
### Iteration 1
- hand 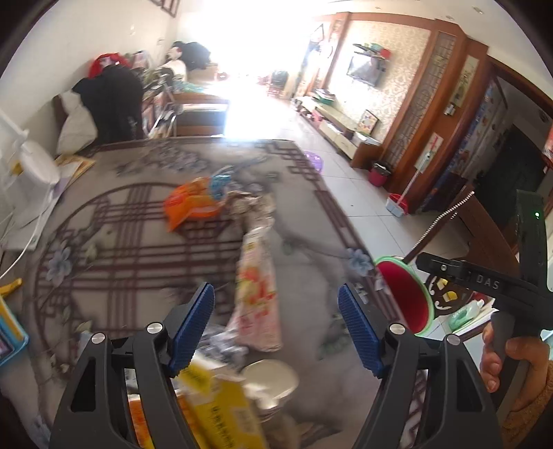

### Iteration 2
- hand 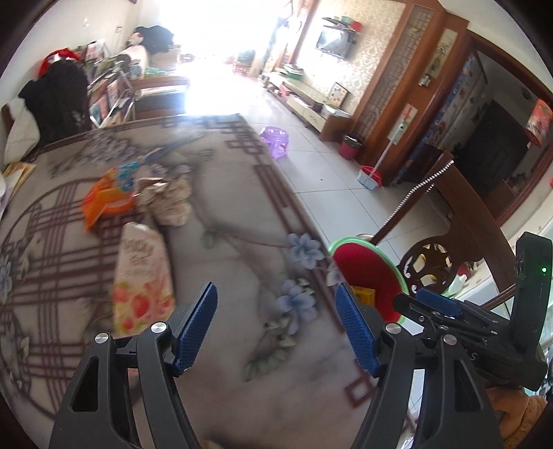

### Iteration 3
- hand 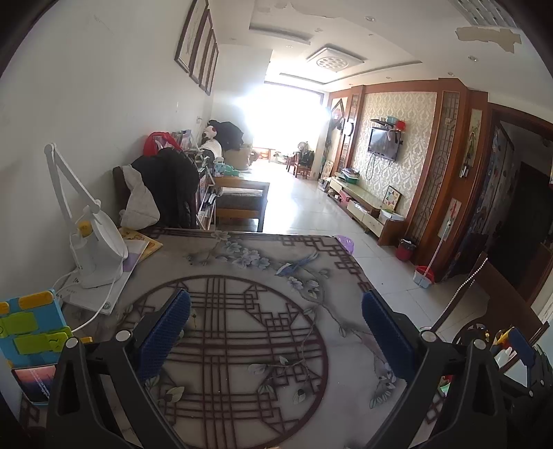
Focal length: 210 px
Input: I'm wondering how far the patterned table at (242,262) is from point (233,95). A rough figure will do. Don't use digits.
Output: Three thousand three hundred sixty-six millimetres.
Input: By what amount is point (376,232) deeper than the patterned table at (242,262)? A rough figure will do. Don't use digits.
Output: Two thousand five millimetres.
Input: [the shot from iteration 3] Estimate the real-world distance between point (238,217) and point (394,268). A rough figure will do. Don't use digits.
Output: One thousand eight hundred millimetres.
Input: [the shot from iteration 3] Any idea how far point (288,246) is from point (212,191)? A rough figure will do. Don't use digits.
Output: One thousand two hundred twenty-five millimetres.
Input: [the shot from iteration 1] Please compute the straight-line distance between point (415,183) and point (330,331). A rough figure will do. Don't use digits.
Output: Two thousand two hundred forty millimetres.
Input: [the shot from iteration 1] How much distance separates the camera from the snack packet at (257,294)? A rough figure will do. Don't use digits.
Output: Two hundred forty millimetres.
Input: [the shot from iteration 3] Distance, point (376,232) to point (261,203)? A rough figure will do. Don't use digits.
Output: One thousand five hundred sixty-six millimetres.
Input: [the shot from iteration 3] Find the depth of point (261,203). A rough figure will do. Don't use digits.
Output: Two thousand one hundred forty-eight millimetres.
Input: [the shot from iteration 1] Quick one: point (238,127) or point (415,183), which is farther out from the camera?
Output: Point (238,127).
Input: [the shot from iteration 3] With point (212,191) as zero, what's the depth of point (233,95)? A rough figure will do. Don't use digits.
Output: One thousand two hundred three millimetres.
